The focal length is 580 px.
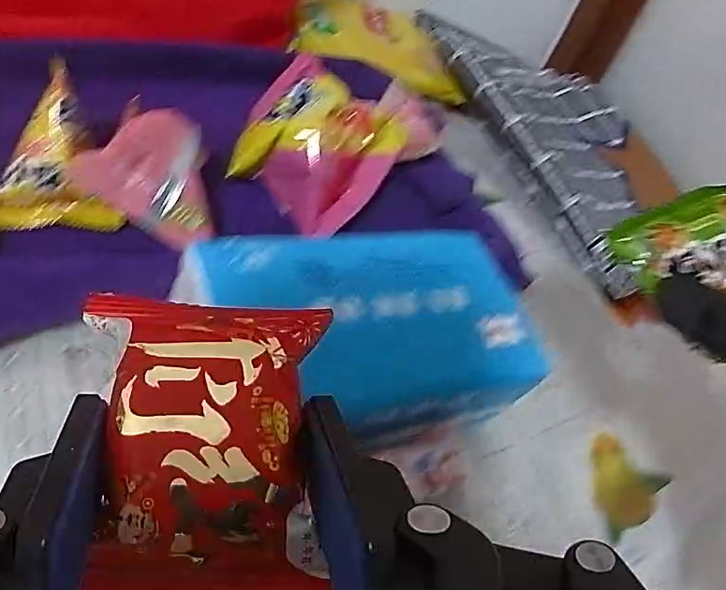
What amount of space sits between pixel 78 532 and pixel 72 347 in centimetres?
16.9

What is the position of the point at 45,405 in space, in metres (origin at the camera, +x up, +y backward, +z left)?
(-0.047, -0.206, 0.126)

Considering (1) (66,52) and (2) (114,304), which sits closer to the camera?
(2) (114,304)

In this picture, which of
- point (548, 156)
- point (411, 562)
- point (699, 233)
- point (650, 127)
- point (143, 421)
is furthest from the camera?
point (650, 127)

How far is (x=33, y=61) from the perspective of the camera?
1.011 feet

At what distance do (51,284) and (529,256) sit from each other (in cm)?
32.1

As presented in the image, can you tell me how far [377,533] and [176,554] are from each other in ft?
0.14

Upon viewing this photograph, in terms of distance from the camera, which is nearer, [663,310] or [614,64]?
[663,310]

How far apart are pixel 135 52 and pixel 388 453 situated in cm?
30.2

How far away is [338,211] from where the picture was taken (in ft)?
1.06

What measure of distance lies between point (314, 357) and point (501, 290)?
112 millimetres

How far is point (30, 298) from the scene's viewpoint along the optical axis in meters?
0.20

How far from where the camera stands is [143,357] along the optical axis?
109 millimetres

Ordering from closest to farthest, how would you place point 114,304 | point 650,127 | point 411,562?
point 411,562 < point 114,304 < point 650,127

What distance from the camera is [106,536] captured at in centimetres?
9.4

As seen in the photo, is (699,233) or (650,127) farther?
(650,127)

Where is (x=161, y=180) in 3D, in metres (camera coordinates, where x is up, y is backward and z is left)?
(0.053, -0.250, 0.092)

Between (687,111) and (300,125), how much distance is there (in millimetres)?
534

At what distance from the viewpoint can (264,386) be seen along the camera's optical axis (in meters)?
0.11

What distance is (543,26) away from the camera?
0.67m

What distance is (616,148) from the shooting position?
0.59 m

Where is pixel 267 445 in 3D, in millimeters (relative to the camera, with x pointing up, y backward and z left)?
(-28, -106, 17)

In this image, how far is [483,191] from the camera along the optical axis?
0.44m
